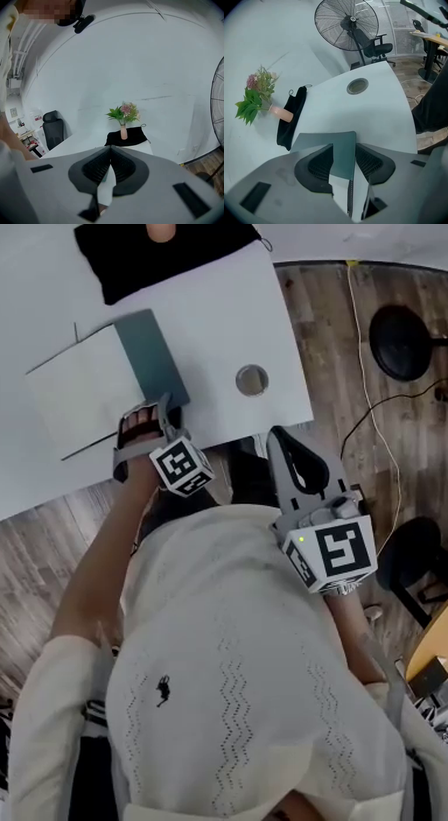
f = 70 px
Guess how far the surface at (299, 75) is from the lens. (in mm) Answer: 499 millimeters
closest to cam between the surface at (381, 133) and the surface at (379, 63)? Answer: the surface at (381, 133)
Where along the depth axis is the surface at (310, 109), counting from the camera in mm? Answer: 264 millimeters
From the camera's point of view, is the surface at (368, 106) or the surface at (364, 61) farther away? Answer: the surface at (364, 61)
